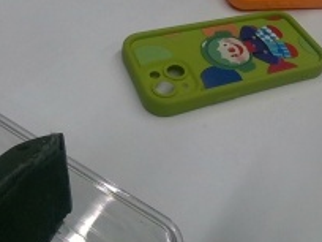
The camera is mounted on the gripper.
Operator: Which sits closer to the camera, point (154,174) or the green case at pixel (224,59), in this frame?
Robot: Point (154,174)
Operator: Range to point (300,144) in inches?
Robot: Approx. 8.6 inches
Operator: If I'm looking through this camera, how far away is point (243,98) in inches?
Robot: Approx. 9.6 inches
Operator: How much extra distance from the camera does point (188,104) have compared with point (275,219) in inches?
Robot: Approx. 1.6 inches
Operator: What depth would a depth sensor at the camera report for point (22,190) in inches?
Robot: Approx. 2.8 inches
